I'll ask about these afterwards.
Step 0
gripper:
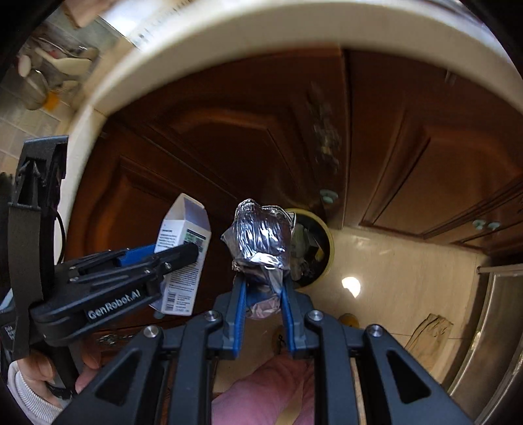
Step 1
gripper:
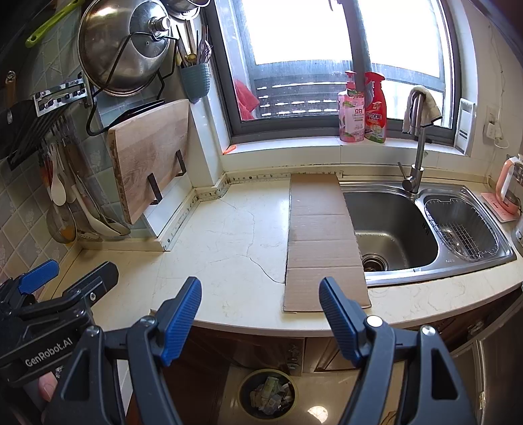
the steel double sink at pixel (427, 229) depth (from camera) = 0.467 m
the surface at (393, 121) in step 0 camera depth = 0.150 m
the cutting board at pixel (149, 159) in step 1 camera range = 0.407 m
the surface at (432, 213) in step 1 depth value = 0.518 m
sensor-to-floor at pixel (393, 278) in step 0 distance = 0.629 m
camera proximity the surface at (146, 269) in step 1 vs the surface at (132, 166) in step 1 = the surface at (132, 166) in step 1
